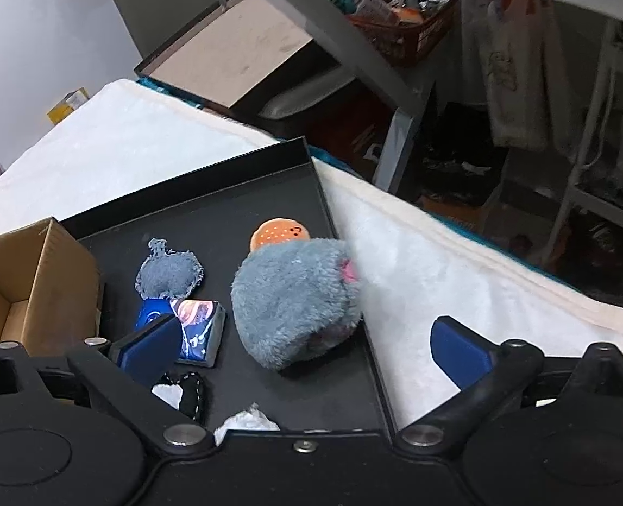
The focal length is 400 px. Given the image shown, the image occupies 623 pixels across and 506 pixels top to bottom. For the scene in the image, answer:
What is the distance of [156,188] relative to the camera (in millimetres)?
391

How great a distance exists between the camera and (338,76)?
1.892 ft

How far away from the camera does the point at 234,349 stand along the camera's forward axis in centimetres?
30.5

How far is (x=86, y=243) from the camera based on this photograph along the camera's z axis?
412mm

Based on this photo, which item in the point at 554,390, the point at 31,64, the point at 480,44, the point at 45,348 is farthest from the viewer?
the point at 31,64

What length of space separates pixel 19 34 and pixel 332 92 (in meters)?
1.39

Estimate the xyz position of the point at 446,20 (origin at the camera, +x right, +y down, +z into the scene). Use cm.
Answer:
(21.3, -35.6, 53.0)

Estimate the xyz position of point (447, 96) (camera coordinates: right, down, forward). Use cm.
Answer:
(26.8, -30.2, 72.1)

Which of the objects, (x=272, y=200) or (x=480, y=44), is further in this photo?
(x=480, y=44)

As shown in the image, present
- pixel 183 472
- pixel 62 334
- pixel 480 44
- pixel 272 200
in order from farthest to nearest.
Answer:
pixel 480 44, pixel 272 200, pixel 62 334, pixel 183 472

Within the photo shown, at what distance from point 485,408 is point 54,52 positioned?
1760 millimetres

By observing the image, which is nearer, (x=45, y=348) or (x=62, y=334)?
(x=45, y=348)

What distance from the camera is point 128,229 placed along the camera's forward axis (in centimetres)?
40.8

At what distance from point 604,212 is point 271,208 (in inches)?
20.23

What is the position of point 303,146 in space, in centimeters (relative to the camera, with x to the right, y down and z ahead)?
(-0.7, -10.5, 39.0)

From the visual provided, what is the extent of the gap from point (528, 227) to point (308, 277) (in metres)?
0.78

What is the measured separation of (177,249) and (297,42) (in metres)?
0.42

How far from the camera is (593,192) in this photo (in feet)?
1.71

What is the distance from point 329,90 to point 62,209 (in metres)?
0.42

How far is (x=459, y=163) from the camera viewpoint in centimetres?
63.8

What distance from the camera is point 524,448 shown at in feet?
0.17

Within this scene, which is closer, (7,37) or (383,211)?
(383,211)

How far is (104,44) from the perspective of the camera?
53.56 inches
